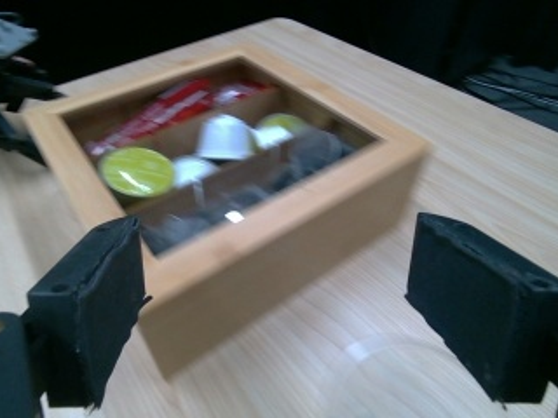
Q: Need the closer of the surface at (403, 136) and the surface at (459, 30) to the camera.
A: surface at (403, 136)
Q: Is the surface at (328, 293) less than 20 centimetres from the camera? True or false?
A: False
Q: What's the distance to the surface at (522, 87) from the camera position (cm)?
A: 181.6
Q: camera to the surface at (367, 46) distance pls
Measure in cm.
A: 166.7
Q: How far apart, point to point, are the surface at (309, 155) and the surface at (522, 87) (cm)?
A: 192.8
